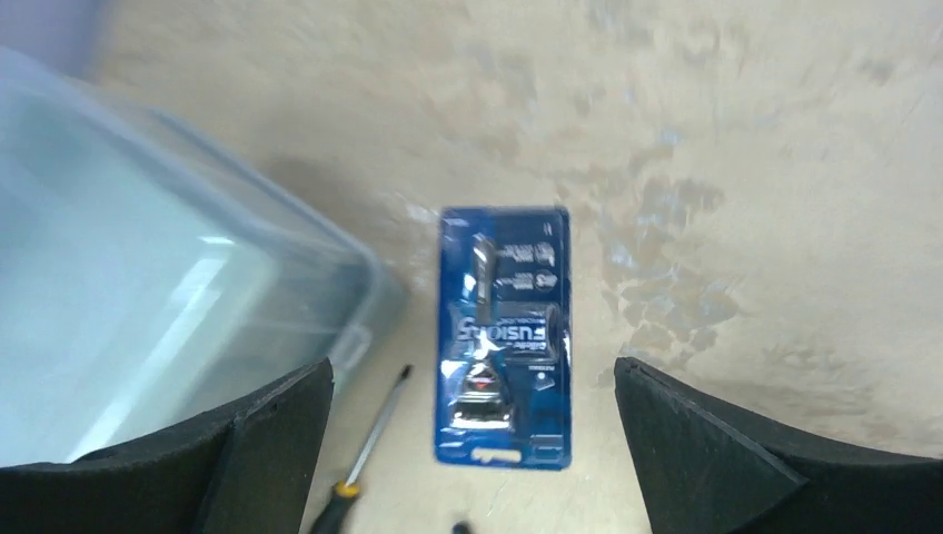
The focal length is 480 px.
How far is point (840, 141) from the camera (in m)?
0.353
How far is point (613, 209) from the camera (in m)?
0.371
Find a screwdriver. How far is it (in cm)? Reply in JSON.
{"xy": [345, 492], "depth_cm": 35.8}
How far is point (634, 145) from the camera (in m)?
0.376
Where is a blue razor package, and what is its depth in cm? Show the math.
Position in the image: (502, 388)
Edge pixels: (503, 208), (503, 466)
Apparent size = 466 - 208 = 258 px
Actual size ≈ 19.6 cm
Depth = focal length × actual size / apparent size = 480 × 19.6 / 258 = 36.5 cm
